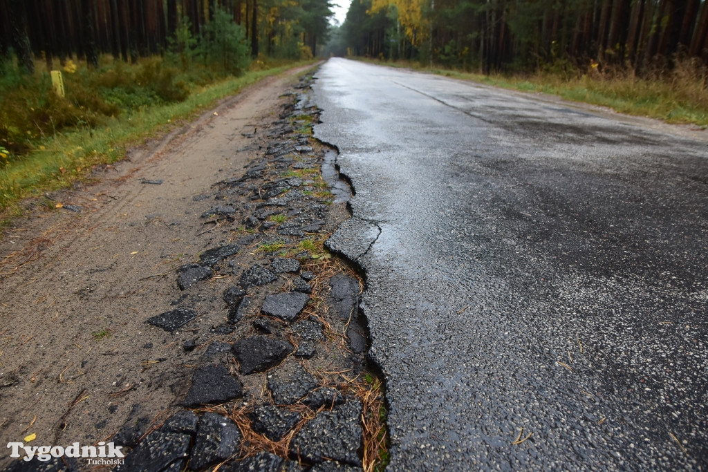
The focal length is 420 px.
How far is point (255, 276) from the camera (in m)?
2.357
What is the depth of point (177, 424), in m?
1.447
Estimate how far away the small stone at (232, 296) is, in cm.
222.3
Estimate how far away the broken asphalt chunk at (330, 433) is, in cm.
135.9
